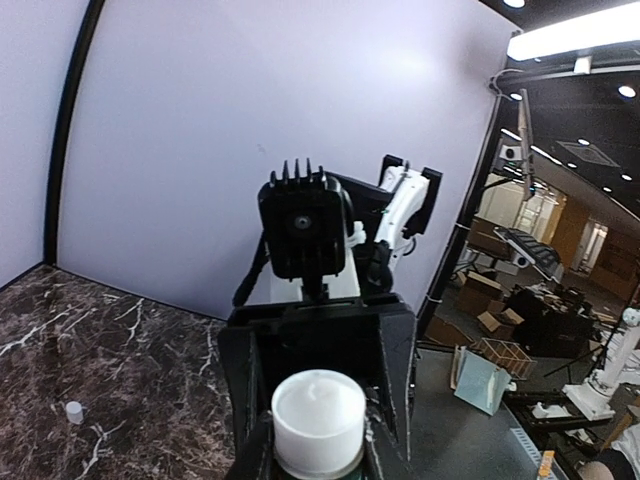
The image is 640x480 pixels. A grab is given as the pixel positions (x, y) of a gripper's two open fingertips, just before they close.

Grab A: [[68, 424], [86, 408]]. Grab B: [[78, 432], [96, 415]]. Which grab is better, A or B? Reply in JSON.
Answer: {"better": "A", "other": "misses"}

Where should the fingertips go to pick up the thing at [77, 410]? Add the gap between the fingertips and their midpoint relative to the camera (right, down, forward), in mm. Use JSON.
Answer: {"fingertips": [[60, 416], [89, 413]], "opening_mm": 46, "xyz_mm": [-338, 247, 364]}

